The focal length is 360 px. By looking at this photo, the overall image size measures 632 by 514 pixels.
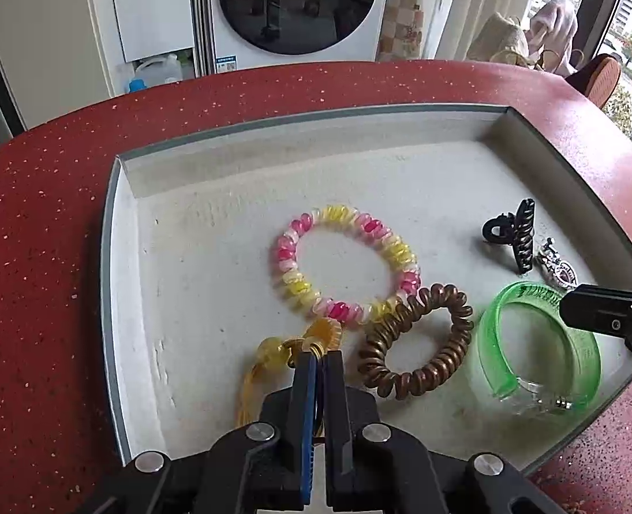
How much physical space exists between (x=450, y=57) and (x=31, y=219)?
1.269m

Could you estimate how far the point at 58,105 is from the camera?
637mm

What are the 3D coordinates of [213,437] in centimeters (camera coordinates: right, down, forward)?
(-4.2, 7.2, 12.7)

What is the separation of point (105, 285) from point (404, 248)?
142 millimetres

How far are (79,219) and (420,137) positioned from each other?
240 millimetres

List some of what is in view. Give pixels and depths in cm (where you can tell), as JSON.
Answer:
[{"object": "yellow amber hair tie", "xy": [318, 334]}, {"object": "brown coil tie", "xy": [413, 345]}, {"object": "white tray", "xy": [132, 280], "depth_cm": 15.8}, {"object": "green bangle", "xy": [538, 342]}, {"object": "pink-yellow coil bracelet", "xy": [345, 263]}]

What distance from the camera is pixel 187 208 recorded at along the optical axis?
195 mm

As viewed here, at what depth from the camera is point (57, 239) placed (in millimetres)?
183

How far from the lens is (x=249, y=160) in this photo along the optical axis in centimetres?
20.8

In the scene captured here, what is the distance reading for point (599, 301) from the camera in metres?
0.128

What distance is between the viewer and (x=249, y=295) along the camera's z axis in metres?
0.166

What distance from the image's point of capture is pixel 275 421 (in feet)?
0.276

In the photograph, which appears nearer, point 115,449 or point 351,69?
point 115,449

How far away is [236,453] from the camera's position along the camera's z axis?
0.220 ft

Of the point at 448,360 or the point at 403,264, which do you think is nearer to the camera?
the point at 448,360

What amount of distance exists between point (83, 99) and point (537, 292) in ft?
3.036

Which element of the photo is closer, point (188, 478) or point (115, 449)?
point (188, 478)

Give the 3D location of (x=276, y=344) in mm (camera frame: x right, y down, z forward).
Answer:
(-16, 35, 141)
